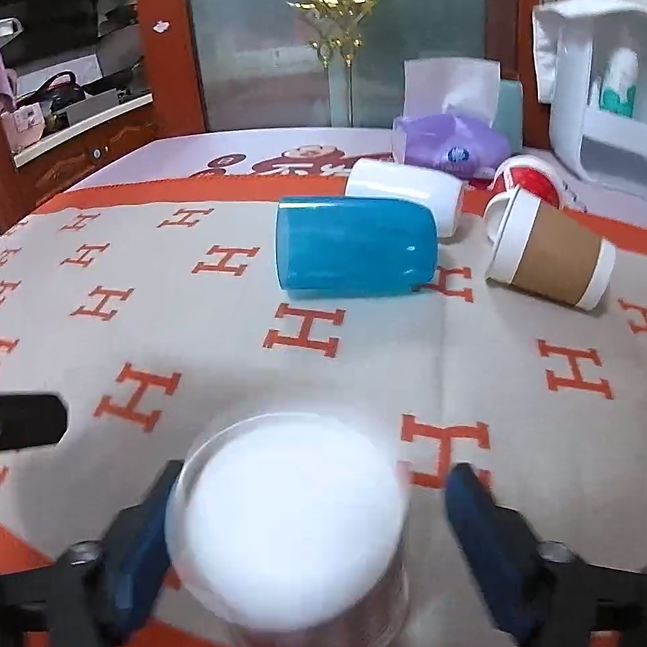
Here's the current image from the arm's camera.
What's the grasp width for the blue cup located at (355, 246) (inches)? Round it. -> My estimate is 3 in.
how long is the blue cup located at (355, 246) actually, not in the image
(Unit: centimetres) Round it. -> 11 cm or so.
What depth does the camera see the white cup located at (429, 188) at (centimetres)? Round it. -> 31 cm from the camera.
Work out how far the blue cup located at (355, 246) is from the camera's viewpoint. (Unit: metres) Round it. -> 0.26 m or so.
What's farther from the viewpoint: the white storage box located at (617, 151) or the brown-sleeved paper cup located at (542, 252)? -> the white storage box
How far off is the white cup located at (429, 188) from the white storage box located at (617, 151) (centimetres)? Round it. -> Estimated: 40 cm.
